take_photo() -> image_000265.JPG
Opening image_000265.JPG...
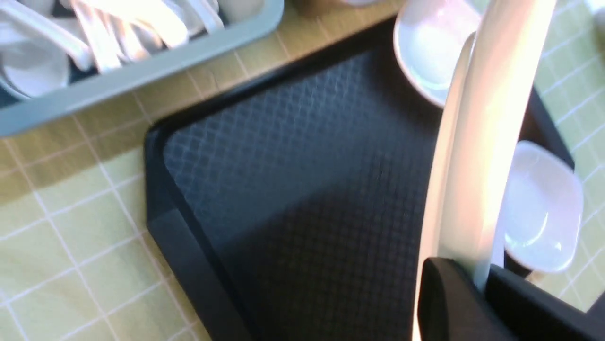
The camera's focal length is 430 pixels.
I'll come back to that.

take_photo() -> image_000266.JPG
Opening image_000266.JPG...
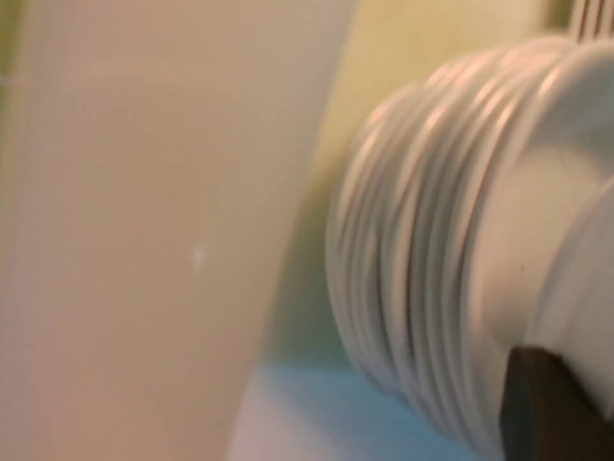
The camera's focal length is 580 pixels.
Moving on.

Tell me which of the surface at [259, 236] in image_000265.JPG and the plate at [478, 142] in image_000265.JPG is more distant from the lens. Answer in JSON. {"answer": "surface at [259, 236] in image_000265.JPG"}
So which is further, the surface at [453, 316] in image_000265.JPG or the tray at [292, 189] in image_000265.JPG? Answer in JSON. {"answer": "tray at [292, 189] in image_000265.JPG"}
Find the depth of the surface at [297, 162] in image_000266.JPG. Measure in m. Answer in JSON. {"answer_m": 0.225}
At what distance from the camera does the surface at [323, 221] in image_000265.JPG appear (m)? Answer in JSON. {"answer_m": 0.383}
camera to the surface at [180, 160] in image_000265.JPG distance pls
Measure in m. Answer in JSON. {"answer_m": 0.340}
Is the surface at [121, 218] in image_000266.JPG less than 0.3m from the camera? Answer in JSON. {"answer": true}
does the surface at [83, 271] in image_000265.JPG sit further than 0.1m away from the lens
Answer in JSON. {"answer": true}
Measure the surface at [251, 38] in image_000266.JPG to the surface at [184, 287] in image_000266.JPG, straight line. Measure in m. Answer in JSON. {"answer_m": 0.092}
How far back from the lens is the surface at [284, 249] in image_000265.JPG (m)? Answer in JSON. {"answer_m": 0.363}
